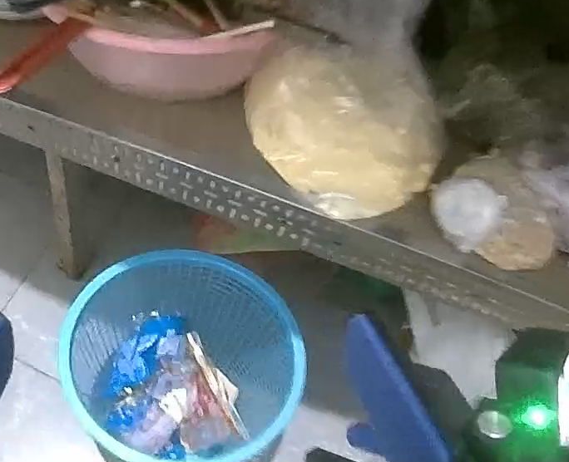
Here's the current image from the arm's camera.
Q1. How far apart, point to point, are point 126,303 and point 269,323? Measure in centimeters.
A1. 16.4 centimeters

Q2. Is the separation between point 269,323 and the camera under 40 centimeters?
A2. no

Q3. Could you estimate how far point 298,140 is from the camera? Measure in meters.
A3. 0.451 meters

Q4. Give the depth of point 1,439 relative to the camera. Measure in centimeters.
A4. 55.2 centimeters

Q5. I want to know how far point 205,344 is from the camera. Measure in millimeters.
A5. 647 millimeters

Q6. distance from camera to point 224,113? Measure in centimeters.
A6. 49.0 centimeters

